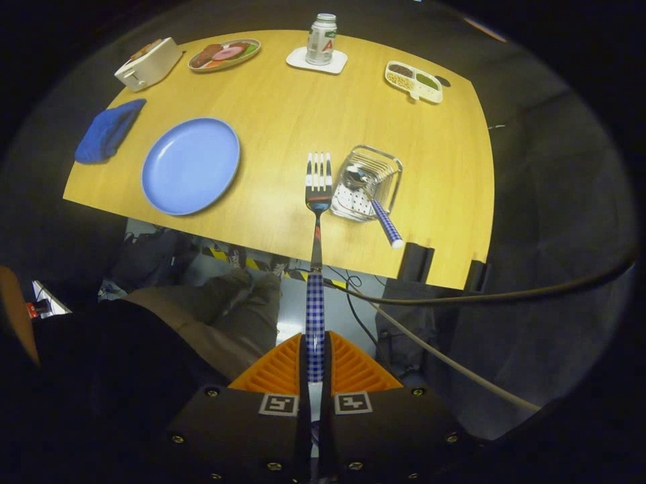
Where in the image do you see the fork, and how far from the camera (in cm)? Answer N/A if you can't see it. (317, 269), 15.6cm
Where in the image can you see the counter? Answer N/A if you can't see it. (284, 121)
Tell me the distance between the blue plate seen at (190, 165) and pixel (338, 148). Answer N/A if you can't see it. about 27.3cm
Distance of pixel (332, 137) from the lens? about 36.5cm
What's the distance to pixel (315, 87) from the camera position? about 35.8cm
